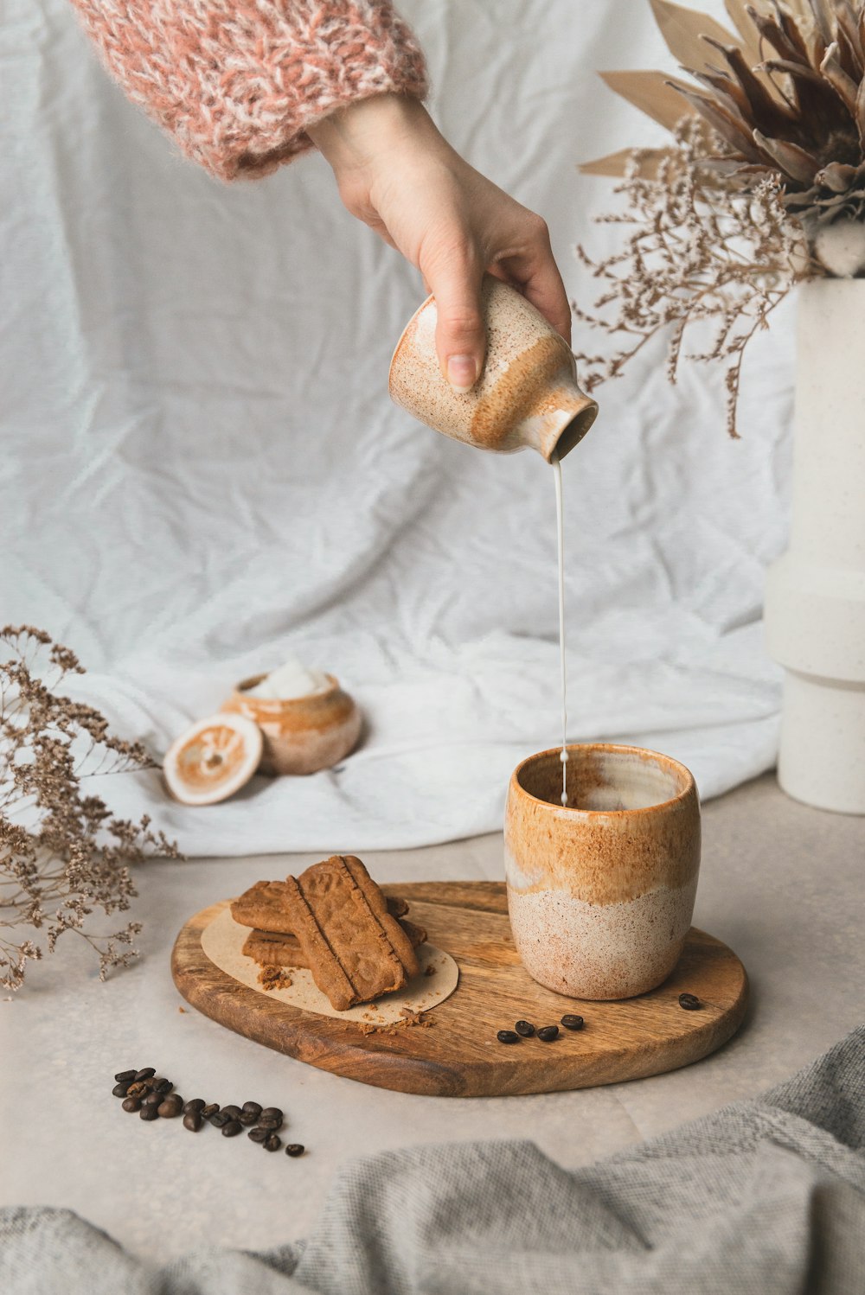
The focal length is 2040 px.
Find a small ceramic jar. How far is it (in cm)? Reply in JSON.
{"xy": [301, 727], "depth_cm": 113.5}
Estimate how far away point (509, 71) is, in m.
1.369
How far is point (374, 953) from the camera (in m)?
0.827
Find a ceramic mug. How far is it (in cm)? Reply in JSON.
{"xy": [601, 868], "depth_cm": 79.3}
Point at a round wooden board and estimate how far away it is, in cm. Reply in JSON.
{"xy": [486, 1011], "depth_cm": 81.8}
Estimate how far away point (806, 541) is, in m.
1.059
